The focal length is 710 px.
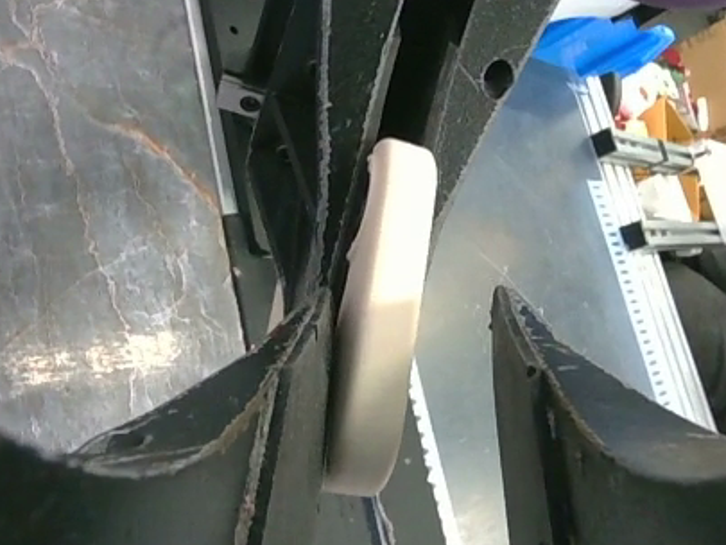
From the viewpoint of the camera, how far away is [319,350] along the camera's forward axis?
0.123m

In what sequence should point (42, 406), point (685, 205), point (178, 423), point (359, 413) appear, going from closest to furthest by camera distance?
point (178, 423) → point (359, 413) → point (42, 406) → point (685, 205)

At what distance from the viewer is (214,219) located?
41.3 cm

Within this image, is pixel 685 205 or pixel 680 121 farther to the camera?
pixel 680 121

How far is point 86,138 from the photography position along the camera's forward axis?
37.4 cm

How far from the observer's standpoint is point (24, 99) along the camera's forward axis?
0.357 m

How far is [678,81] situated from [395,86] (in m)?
3.154

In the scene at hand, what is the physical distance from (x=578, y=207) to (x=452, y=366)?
0.290 metres

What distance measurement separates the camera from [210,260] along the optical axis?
40.4 centimetres

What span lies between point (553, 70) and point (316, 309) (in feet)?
2.359

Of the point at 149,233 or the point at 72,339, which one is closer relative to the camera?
the point at 72,339

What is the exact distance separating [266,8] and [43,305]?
0.673 feet

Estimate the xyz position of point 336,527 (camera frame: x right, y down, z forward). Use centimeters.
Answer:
(-1.4, 14.2, 40.6)

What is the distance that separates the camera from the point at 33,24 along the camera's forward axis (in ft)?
1.218

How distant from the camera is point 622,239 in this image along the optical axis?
76.0 cm

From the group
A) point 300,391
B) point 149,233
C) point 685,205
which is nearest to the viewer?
point 300,391

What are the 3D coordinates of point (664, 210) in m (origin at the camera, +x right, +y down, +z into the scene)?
(0.386, -0.079, 0.869)

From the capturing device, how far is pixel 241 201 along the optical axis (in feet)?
1.400

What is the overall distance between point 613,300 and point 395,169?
617mm

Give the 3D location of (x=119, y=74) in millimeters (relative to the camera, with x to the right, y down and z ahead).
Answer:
(-137, -112, 398)

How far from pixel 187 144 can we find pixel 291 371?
13.37 inches

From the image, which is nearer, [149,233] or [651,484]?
[651,484]

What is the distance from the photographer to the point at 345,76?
6.04 inches
